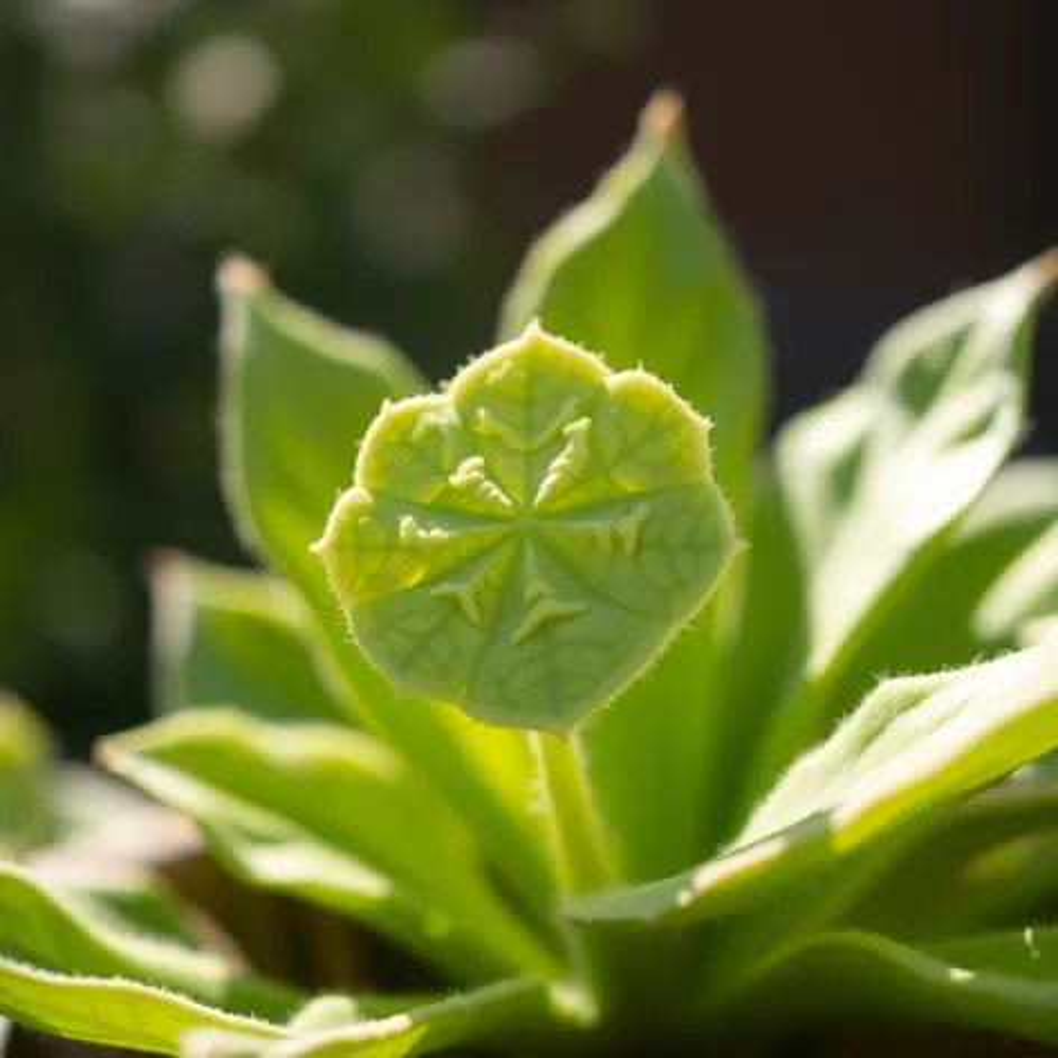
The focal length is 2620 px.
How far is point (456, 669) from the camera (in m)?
0.17
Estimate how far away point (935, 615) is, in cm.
20.7
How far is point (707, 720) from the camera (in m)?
0.21
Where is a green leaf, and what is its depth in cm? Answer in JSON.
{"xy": [716, 364], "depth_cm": 21.6}
